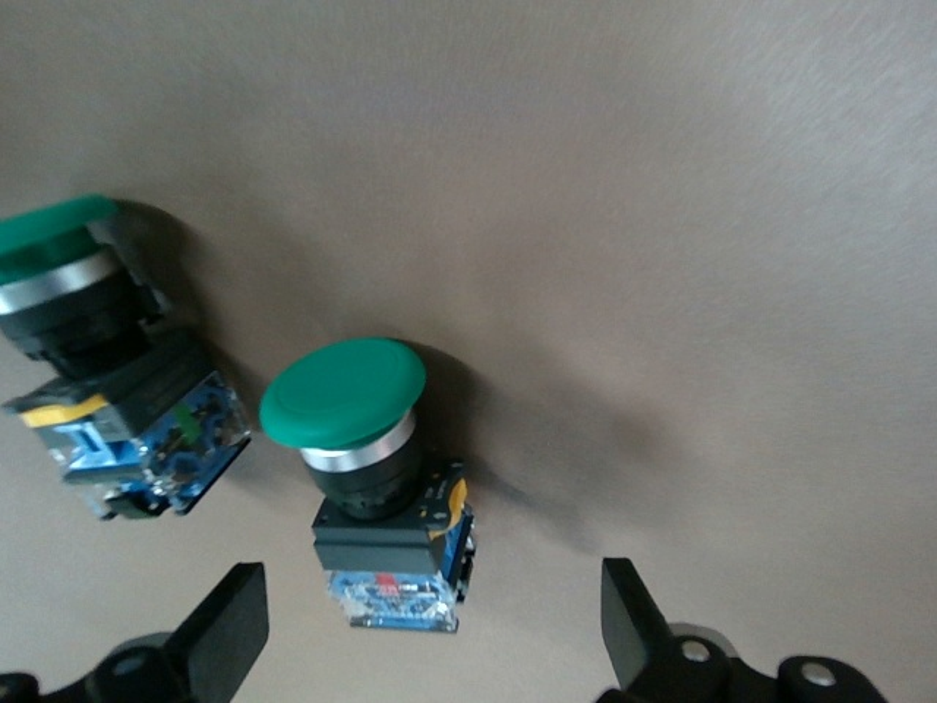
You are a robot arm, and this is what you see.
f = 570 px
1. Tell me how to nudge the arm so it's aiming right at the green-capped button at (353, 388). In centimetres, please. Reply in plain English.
About 1.7 cm to the left and 5.8 cm up.
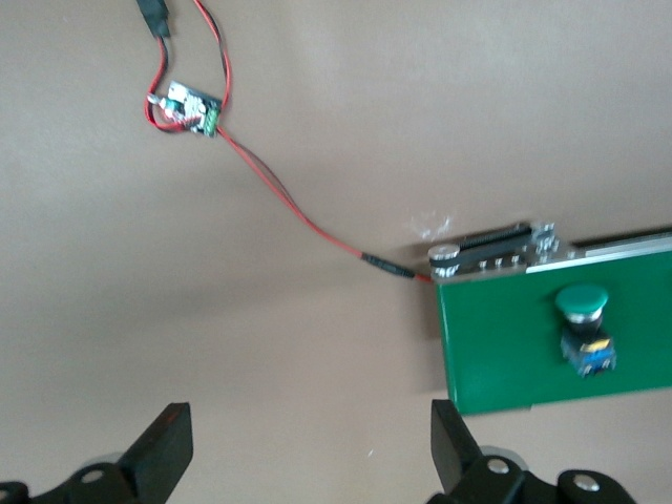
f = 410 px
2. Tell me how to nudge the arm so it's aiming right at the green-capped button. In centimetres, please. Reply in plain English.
About 22.4 cm to the right and 0.7 cm up.
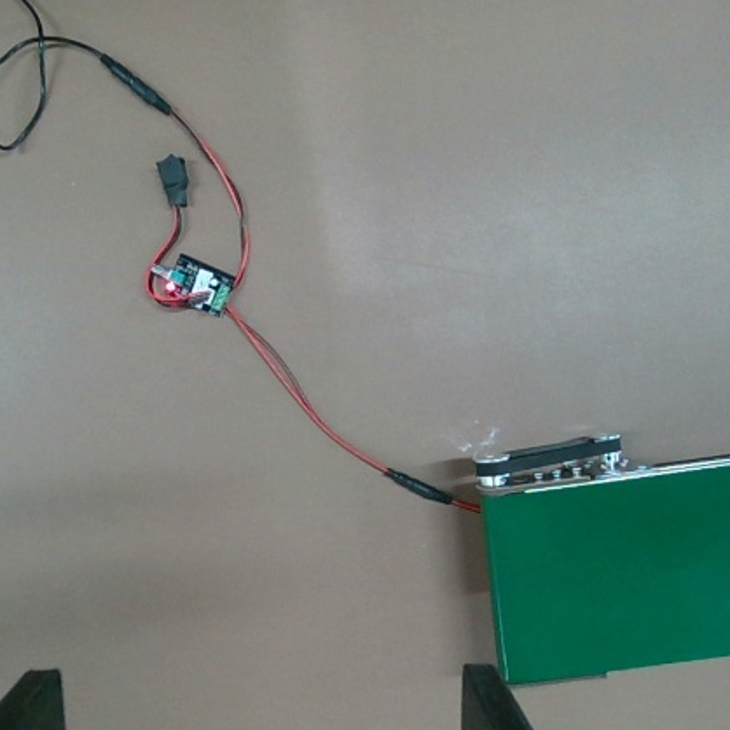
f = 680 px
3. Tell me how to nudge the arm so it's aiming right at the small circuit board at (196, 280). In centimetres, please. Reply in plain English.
About 8.1 cm to the left and 14.6 cm up.
